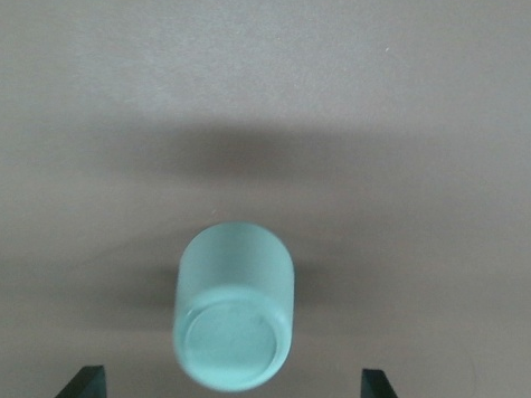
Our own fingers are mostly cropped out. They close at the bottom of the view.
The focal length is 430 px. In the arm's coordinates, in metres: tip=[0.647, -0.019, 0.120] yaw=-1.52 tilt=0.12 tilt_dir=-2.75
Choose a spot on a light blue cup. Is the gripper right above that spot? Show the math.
Light blue cup: at (235, 282)
Spot straight below the gripper: (239, 327)
Offset right in the picture ≈ -0.001 m
Offset up in the picture ≈ 0.019 m
Picture right, in the arm's axes = (cos(yaw), sin(yaw)) = (cos(-1.52), sin(-1.52)) = (0.051, -0.999)
Picture up, in the arm's axes = (-sin(yaw), cos(yaw)) = (0.999, 0.051)
Move = offset right × picture right + offset up × picture up = -0.001 × (0.051, -0.999) + 0.019 × (0.999, 0.051) = (0.019, 0.002) m
New position = tip + move = (0.647, -0.019) + (0.019, 0.002) = (0.666, -0.017) m
Distance to move = √(0.019² + 0.002²) = 0.019 m
Lined up (within 0.02 m)? 0.019 < 0.02, so yes
